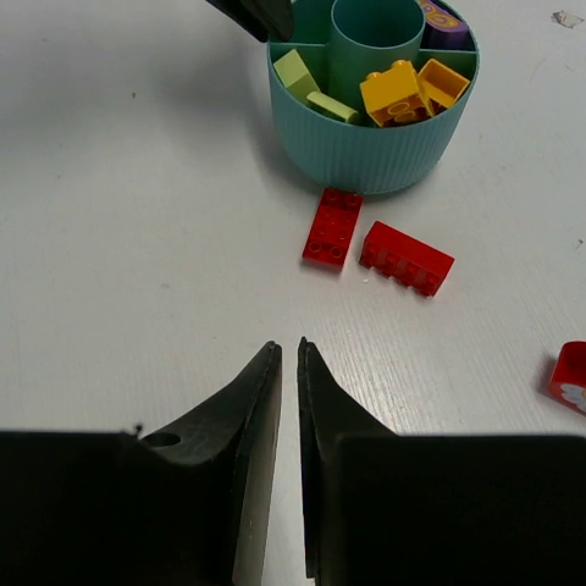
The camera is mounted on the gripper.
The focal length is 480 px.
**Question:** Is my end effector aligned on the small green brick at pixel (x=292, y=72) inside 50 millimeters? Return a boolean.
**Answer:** true

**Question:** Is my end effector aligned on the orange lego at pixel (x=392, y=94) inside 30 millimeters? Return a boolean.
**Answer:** false

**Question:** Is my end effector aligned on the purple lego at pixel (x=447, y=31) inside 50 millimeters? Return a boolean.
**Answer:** false

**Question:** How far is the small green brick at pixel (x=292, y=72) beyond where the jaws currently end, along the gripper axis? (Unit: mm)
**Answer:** 244 millimeters

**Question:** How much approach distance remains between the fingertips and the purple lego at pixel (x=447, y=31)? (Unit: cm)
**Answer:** 27.3 centimeters

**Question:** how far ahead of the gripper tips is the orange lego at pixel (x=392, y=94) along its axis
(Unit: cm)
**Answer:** 19.7 centimeters

